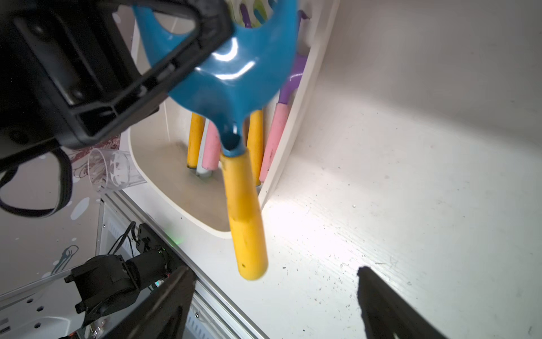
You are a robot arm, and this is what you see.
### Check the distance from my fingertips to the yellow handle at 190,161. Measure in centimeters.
27.1 cm

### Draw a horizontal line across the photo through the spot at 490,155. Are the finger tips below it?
yes

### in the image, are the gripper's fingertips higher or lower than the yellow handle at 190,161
lower

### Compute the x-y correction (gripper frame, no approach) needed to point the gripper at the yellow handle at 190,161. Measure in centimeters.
left: 13.7 cm / down: 4.7 cm

